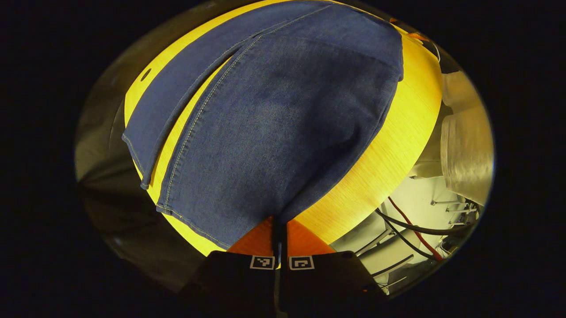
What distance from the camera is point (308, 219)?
0.131 meters

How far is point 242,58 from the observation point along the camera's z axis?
12.1 centimetres

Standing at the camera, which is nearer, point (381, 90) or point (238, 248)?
point (238, 248)

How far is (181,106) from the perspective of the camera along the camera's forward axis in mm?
140

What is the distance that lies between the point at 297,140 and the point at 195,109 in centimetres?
12.6

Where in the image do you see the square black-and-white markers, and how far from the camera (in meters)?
[262, 262], 0.057 meters

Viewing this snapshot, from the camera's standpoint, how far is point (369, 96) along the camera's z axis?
111 mm

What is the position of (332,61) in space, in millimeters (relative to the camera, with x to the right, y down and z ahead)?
(55, -127, 113)

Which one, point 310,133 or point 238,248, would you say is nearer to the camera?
point 238,248

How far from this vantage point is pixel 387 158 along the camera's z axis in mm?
120

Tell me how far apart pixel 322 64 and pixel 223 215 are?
0.219 meters

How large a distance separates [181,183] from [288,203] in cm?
13.2

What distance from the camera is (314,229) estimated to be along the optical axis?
13.1 centimetres

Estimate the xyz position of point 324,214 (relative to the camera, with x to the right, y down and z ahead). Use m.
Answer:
(0.042, 0.061, 0.129)

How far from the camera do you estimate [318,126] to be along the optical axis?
0.404ft

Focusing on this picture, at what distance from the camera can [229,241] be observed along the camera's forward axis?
138 millimetres

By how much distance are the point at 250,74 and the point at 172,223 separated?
25.6 cm
